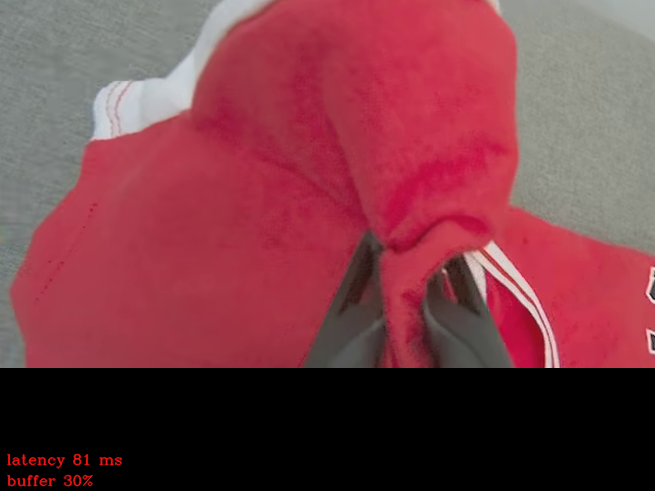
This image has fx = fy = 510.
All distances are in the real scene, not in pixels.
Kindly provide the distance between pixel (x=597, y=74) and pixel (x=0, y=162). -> 342 mm
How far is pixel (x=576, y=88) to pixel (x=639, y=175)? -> 73 mm
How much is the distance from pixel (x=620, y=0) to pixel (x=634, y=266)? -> 361 mm
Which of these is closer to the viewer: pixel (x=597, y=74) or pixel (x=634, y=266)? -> Pixel (x=634, y=266)
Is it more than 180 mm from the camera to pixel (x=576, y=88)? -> Yep
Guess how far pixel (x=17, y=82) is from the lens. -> 229 mm
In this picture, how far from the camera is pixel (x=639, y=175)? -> 307 mm
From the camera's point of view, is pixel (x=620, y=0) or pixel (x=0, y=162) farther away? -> Pixel (x=620, y=0)
